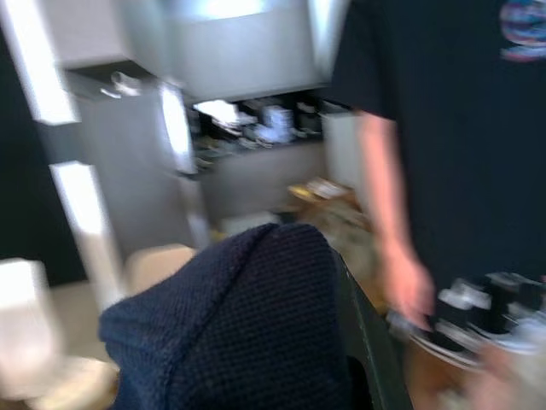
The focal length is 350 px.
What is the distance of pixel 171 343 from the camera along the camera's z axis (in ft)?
0.192

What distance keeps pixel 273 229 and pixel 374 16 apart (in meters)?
0.657

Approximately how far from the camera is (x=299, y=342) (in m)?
0.060

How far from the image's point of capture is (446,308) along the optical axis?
2.289ft

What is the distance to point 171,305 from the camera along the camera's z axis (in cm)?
6.5

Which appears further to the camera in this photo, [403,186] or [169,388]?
[403,186]

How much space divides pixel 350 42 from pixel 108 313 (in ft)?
2.181

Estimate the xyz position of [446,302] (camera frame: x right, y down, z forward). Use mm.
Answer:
(355, 208, 697)

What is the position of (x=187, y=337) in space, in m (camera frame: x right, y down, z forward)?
(-0.015, 0.023, 0.058)

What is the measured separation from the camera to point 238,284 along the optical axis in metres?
0.064

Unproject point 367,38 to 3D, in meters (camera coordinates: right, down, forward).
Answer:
(0.172, -0.298, 0.624)

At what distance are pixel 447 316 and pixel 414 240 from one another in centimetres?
17.2

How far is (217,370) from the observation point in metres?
0.057

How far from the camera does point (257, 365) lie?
0.189 feet

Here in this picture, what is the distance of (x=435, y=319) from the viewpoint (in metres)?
0.710

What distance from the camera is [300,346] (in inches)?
2.36

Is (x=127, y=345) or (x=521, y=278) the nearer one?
(x=127, y=345)

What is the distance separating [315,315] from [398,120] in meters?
0.648

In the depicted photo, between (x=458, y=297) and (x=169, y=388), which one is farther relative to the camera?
(x=458, y=297)

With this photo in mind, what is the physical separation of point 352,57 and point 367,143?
0.539 feet

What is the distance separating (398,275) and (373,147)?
266 mm
